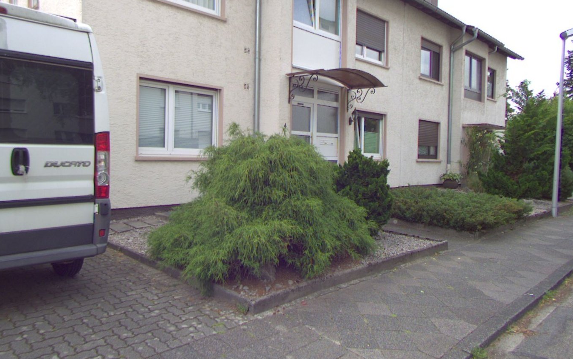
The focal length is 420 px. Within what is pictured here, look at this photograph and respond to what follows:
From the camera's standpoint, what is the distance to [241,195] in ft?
14.9

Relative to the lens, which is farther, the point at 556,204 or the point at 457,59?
the point at 457,59

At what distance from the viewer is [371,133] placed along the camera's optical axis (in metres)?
13.2

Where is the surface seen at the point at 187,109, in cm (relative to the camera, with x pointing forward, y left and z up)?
(806, 195, 132)

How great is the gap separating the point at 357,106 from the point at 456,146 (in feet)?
21.5

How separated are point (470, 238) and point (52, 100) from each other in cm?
698

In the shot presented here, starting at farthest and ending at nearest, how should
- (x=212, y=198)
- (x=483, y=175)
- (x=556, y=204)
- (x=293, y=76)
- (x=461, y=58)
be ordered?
(x=461, y=58), (x=483, y=175), (x=556, y=204), (x=293, y=76), (x=212, y=198)

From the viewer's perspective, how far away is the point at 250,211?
14.6 feet

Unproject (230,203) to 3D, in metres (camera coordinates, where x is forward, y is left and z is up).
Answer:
(4.61, 0.63, -0.25)

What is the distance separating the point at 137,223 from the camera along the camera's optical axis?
6641 millimetres

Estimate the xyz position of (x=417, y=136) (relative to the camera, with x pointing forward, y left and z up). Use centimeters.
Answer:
(1479, -436, 140)

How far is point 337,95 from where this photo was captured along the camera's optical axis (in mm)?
10710

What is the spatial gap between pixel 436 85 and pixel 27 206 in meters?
14.9

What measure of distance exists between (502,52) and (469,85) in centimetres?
512

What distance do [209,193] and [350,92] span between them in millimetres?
7219

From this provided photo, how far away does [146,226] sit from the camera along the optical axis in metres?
6.56

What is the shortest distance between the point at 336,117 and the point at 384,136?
3302mm

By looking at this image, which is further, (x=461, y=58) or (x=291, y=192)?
(x=461, y=58)

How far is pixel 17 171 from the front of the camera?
126 inches

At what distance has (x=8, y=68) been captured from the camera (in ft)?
10.2

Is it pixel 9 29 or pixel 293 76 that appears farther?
pixel 293 76

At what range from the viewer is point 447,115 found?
1658 cm

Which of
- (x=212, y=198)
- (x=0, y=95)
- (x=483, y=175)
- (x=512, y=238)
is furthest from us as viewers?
(x=483, y=175)
